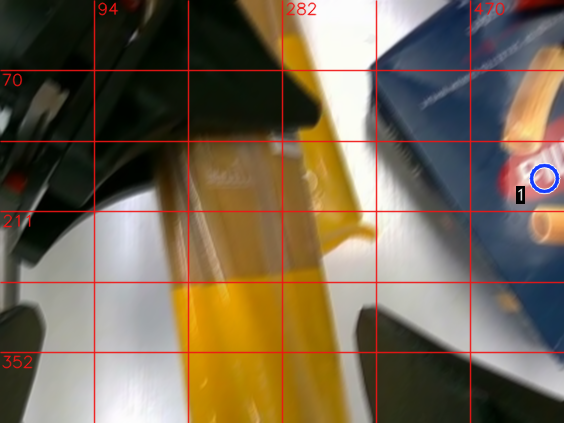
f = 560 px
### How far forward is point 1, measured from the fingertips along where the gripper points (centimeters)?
Roughly 13.7 cm

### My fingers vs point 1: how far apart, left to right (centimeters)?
18.0 cm right

